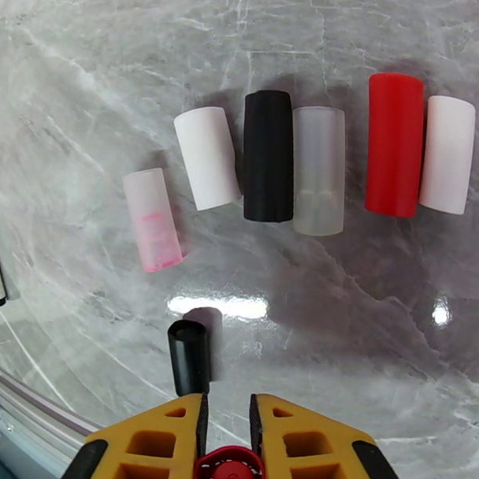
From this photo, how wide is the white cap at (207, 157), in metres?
Looks like 0.016 m.

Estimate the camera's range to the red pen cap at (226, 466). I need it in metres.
0.059 m from the camera.

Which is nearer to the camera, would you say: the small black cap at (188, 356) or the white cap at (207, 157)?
The white cap is in front.

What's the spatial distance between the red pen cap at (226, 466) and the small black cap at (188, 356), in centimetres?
Roughly 6.5 cm in a straight line.

